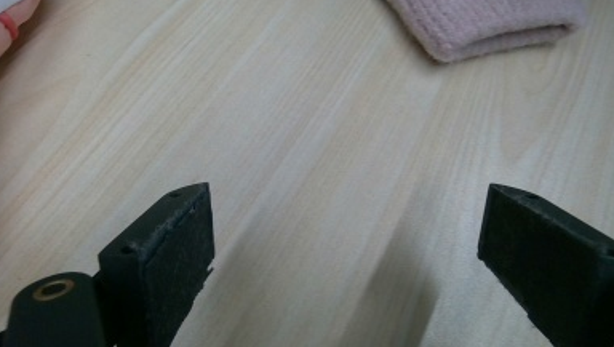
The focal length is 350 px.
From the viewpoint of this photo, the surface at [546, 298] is 72 millimeters away.
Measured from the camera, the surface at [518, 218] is 80 millimeters away.
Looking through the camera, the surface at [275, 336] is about 106 millimeters away.
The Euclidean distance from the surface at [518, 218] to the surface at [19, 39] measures 192 millimeters.
